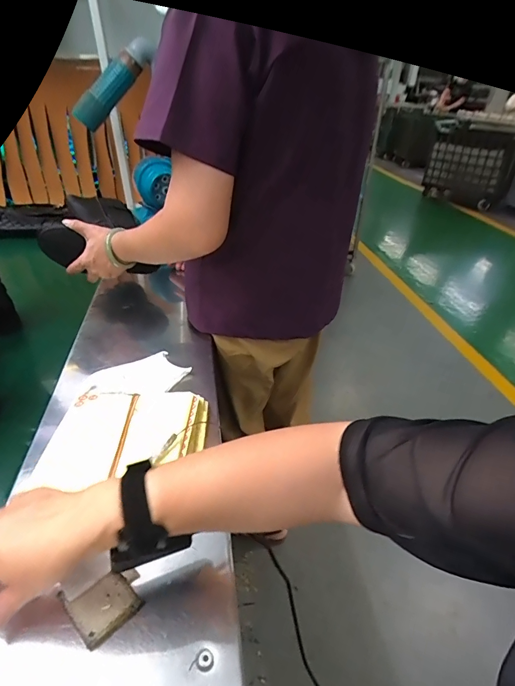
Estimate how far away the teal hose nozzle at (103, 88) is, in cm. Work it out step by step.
Edge pixels: (135, 58), (80, 123)
Physical span ≈ 20.3 cm
Span in the image = sqrt((135 - 80)^2 + (123 - 58)^2) = 85 px
Focal length ≈ 390 px
Distance = focal length * physical span / span in the image = 390 * 20.3 / 85 = 93.1 cm
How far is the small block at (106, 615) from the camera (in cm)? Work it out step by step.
Edge pixels: (63, 604), (138, 575)
Physical span ≈ 7.1 cm
Span in the image = sqrt((138 - 63)^2 + (604 - 575)^2) = 80 px
Distance = focal length * physical span / span in the image = 390 * 7.1 / 80 = 34.6 cm
